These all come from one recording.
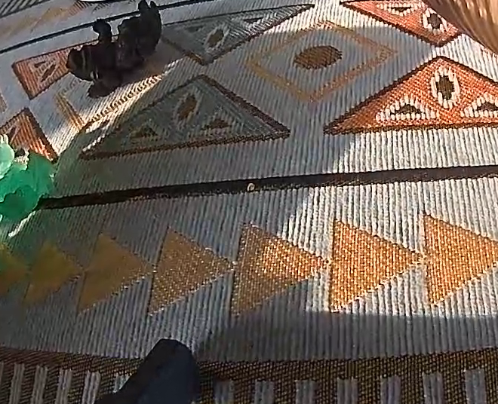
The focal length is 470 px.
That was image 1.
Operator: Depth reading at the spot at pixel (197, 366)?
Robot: 11.9 cm
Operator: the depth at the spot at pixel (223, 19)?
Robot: 21.6 cm
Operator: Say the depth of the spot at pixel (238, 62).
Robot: 19.1 cm
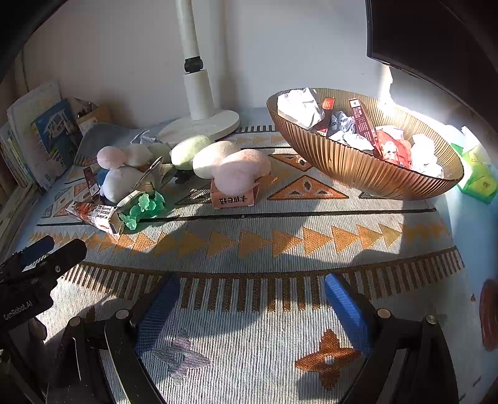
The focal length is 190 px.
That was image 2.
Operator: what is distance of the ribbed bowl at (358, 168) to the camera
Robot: 12.1 cm
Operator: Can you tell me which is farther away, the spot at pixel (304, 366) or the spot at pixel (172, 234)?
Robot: The spot at pixel (172, 234)
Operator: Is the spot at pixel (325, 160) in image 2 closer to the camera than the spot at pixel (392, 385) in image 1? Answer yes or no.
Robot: No
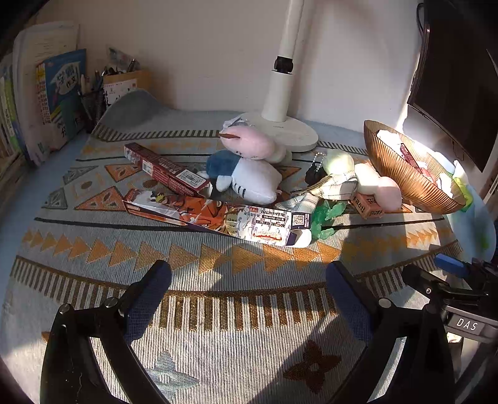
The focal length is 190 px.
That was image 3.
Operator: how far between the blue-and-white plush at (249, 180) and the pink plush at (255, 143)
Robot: 3.4 cm
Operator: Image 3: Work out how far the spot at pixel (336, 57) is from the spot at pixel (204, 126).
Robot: 33.7 cm
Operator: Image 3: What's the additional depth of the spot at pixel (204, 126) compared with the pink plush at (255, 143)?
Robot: 16.4 cm
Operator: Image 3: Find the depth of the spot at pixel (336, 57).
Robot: 31.0 cm
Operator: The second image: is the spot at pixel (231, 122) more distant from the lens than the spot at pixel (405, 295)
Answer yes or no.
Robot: Yes
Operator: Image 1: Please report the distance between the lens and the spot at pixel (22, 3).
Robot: 31.9 cm
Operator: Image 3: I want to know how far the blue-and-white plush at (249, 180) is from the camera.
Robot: 17.3 cm
